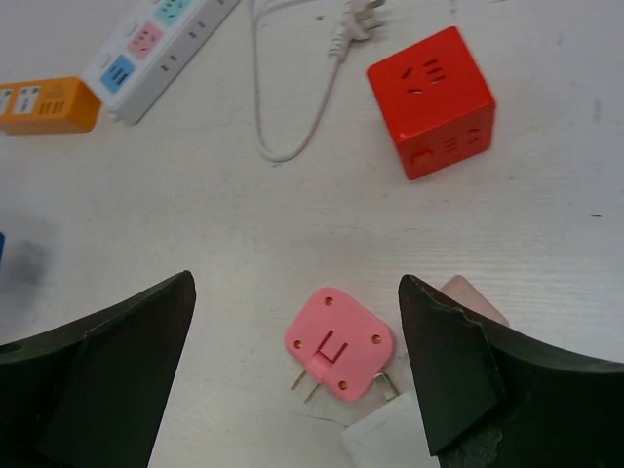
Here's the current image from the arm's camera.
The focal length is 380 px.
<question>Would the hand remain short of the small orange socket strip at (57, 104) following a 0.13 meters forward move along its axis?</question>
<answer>yes</answer>
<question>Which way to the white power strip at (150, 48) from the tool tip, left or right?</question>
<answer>left</answer>
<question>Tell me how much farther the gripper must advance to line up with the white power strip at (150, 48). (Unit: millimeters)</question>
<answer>about 289 millimeters</answer>
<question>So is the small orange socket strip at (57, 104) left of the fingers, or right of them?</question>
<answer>left</answer>
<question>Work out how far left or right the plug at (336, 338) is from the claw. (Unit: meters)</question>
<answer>0.02 meters to the right</answer>
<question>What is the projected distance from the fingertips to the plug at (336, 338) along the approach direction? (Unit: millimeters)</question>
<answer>about 25 millimeters</answer>
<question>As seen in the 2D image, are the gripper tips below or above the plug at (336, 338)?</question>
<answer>above</answer>
